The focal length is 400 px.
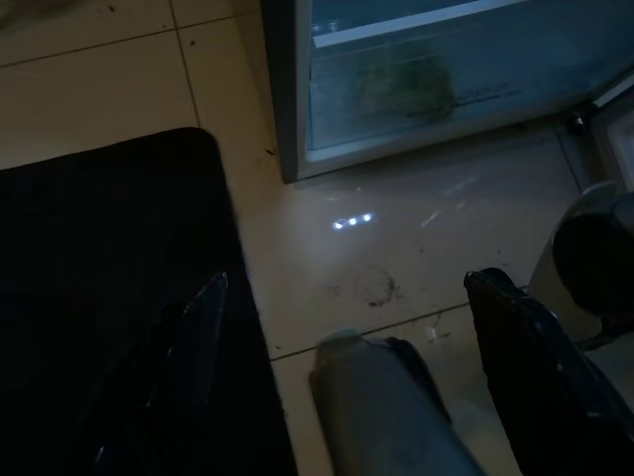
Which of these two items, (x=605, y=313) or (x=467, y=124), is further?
(x=467, y=124)

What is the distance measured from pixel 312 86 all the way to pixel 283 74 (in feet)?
0.212

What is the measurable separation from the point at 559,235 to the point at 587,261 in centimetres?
3.2

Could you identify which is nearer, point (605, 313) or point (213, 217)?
point (605, 313)

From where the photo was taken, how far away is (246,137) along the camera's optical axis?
2.166 feet

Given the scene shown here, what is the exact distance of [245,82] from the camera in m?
0.689

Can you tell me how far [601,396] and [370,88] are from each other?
0.427 m

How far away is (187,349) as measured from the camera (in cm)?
8.1

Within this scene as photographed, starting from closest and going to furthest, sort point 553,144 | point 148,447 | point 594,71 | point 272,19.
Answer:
1. point 148,447
2. point 272,19
3. point 594,71
4. point 553,144

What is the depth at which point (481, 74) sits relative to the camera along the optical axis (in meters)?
0.486

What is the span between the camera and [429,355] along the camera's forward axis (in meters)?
0.603

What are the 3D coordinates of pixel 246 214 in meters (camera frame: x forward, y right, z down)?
(0.629, -0.114, -0.040)

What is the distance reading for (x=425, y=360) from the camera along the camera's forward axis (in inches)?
23.72

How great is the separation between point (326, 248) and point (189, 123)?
0.315 metres

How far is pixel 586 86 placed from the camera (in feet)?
1.964

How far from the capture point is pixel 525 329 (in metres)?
0.077

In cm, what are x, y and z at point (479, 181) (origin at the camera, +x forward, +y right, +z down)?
(65.5, 26.7, -9.6)

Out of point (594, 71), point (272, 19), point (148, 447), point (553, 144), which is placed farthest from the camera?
point (553, 144)

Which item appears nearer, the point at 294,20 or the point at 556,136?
the point at 294,20

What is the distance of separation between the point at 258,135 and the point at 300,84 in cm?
30.5

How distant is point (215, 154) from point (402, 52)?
1.191ft

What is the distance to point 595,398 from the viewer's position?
0.064 meters

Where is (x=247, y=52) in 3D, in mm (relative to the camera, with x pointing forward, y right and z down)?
(703, -126, -334)
